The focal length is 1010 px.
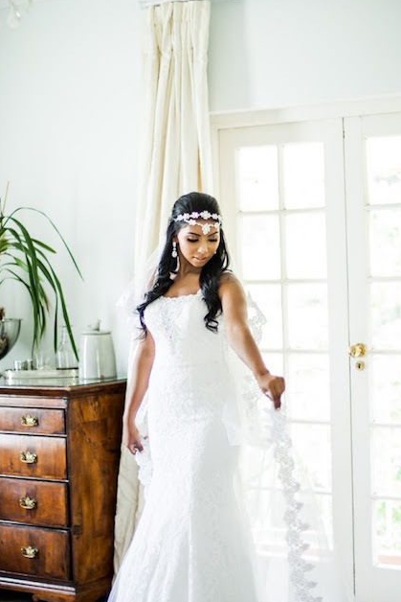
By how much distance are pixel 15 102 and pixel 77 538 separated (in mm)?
2280

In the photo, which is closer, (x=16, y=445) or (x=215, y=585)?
(x=215, y=585)

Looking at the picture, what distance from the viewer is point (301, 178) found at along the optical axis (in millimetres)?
4574

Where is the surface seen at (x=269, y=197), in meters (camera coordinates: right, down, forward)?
(0.32, -0.47, 4.65)

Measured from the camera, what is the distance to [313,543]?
3651 mm

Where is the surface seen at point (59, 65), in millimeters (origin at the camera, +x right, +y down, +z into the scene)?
(-710, -1185, 5078)

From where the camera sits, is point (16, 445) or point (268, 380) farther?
point (16, 445)

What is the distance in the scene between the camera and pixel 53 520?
4367 millimetres

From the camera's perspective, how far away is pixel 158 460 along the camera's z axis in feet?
12.2

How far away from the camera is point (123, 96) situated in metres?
4.87

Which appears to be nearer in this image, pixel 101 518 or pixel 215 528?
pixel 215 528

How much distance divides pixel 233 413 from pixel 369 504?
1.07m

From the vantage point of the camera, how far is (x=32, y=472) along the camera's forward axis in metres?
4.42

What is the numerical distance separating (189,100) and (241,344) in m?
1.44

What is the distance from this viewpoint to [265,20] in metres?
4.51

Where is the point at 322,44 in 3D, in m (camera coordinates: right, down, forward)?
(0.53, -1.12, 4.39)

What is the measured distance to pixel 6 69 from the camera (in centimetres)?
528

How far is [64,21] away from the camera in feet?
16.6

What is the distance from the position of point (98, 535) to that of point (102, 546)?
0.20 ft

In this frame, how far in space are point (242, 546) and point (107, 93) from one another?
7.89 ft

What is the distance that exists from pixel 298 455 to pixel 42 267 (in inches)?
69.9
